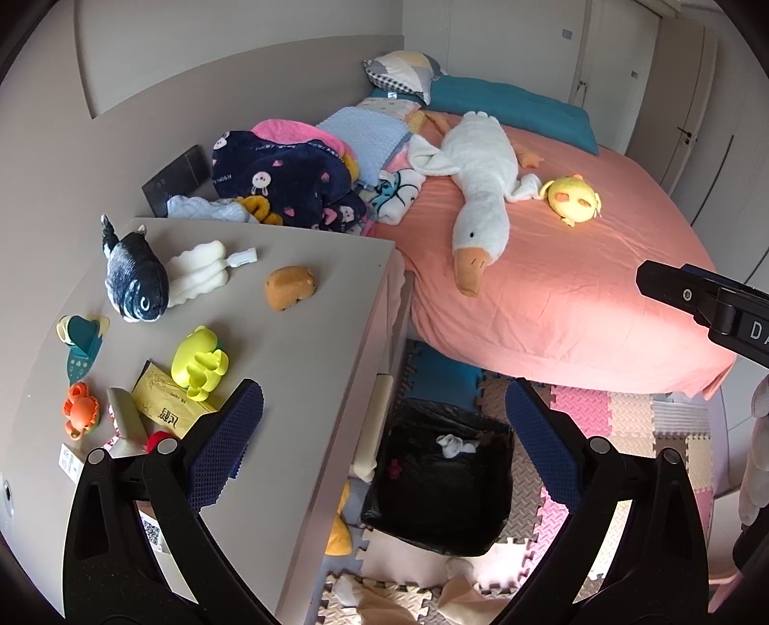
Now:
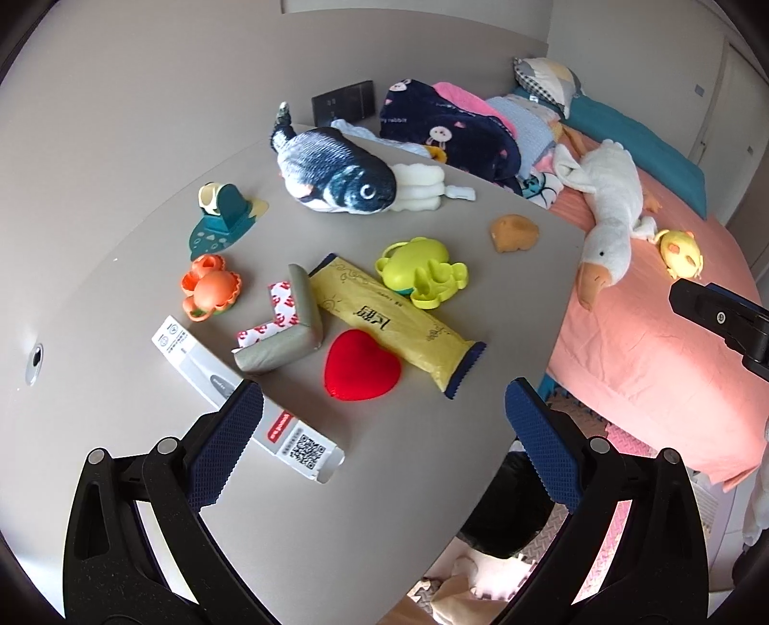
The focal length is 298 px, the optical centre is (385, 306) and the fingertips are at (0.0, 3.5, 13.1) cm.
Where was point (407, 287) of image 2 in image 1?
[185, 385]
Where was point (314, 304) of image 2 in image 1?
[134, 415]
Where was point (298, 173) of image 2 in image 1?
[111, 293]
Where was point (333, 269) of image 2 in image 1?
[146, 377]
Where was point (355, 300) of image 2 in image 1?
[159, 403]
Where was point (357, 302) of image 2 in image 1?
[160, 405]
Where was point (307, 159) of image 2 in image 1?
[112, 279]
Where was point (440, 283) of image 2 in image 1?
[213, 370]
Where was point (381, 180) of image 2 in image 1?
[151, 289]
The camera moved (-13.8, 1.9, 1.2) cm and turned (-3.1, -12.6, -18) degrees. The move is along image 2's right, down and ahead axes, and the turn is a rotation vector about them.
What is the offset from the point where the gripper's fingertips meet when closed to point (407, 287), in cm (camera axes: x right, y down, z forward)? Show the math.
Same point in image 1: (185, 385)
Lens distortion: too large to triangulate
Depth ≈ 21.4 cm
Right of the camera = (x - centre x) · depth / focal length = (407 - 385) · 21.4 / 298 = 1.6 cm
Down from the camera = (y - centre y) · depth / focal length = (287 - 306) · 21.4 / 298 = -1.4 cm
Offset = (right, down, depth) - fingertips = (1.6, -1.4, 21.4) - (0.0, 3.5, 13.1) = (1.6, -4.9, 8.3) cm
Between the fingers? no
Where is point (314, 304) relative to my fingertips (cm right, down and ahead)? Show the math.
Same point in image 1: (134, 415)
Lens distortion: too large to triangulate
Depth ≈ 19.3 cm
Right of the camera = (x - centre x) · depth / focal length = (314 - 385) · 19.3 / 298 = -4.6 cm
Down from the camera = (y - centre y) · depth / focal length = (304 - 306) · 19.3 / 298 = -0.1 cm
Offset = (right, down, depth) - fingertips = (-4.6, -0.1, 19.3) - (0.0, 3.5, 13.1) = (-4.6, -3.6, 6.2) cm
Between the fingers? no
